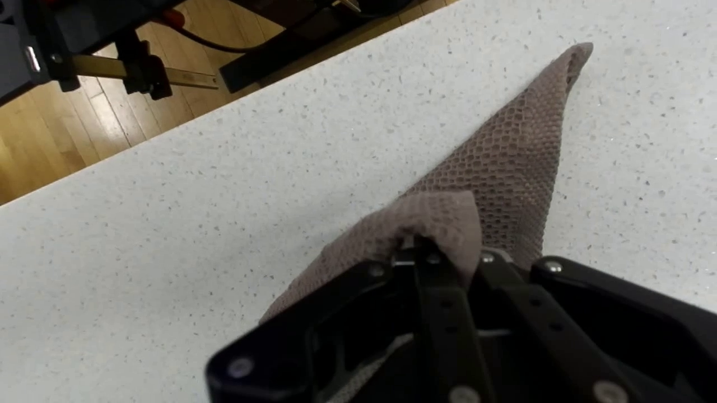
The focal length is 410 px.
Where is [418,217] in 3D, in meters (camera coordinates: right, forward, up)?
(0.020, 0.144, -0.007)

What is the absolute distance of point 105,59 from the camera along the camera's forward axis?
1.209ft

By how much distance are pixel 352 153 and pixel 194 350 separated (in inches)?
7.87

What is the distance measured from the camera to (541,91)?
0.736 ft

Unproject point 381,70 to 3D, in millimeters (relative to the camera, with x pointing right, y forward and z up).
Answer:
(12, 246, 76)

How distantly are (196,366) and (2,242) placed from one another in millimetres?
180

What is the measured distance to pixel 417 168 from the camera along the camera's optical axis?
257mm

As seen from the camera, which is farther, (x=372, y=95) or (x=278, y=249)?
(x=278, y=249)

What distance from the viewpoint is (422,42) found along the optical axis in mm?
239

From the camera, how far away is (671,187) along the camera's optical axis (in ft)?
0.778

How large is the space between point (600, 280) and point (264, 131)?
0.693 feet

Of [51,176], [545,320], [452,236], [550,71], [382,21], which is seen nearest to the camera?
[545,320]

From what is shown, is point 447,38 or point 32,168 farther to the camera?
point 32,168

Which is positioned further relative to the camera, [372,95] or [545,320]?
[372,95]

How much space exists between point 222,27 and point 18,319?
0.971 metres

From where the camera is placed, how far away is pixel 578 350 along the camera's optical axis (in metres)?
0.080

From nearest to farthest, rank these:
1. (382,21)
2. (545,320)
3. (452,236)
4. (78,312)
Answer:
1. (545,320)
2. (452,236)
3. (78,312)
4. (382,21)

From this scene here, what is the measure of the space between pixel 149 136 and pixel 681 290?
131.1 centimetres

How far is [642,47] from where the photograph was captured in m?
0.223

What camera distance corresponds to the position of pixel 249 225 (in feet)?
0.932

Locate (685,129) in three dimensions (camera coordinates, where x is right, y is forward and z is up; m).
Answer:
(0.181, 0.229, 0.038)

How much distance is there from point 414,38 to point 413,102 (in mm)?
36

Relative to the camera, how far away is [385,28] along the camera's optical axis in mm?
1046
